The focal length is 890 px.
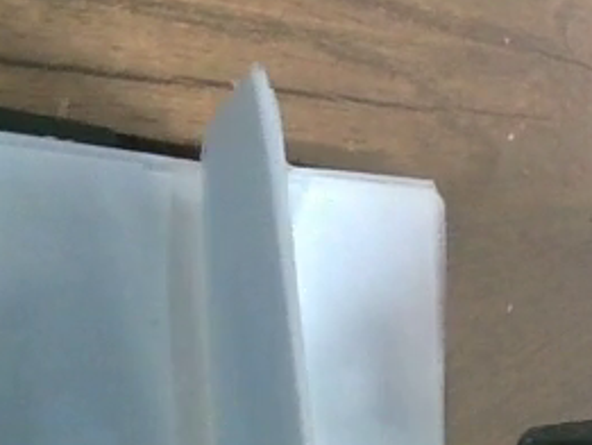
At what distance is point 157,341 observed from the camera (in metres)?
0.136

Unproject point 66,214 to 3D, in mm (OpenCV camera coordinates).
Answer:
(-32, -1, 127)

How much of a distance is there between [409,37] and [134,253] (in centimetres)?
10.9

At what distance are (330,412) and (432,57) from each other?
10.0cm

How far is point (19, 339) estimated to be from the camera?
118mm

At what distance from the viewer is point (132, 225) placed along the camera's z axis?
0.136 meters

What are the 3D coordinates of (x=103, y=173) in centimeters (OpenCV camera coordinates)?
(-2.8, -0.7, 13.3)

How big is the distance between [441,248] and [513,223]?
48mm

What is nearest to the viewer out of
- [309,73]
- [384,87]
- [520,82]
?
[309,73]

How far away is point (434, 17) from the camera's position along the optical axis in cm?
22.8

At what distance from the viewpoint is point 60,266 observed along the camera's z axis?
0.125 metres

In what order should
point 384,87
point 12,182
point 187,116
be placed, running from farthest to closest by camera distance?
point 384,87
point 187,116
point 12,182

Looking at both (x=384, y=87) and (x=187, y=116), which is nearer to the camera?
(x=187, y=116)

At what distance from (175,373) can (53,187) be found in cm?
3.4

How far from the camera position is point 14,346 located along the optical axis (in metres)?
0.117

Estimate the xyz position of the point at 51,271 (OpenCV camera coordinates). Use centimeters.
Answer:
(-3.4, 0.7, 12.3)

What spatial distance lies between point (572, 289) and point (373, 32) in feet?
0.432

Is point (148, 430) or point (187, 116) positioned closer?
point (148, 430)

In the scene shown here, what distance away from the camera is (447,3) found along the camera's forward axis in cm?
23.6

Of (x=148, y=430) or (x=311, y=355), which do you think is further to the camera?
(x=311, y=355)

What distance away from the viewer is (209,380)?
0.459 feet

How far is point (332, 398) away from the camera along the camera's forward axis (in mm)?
169
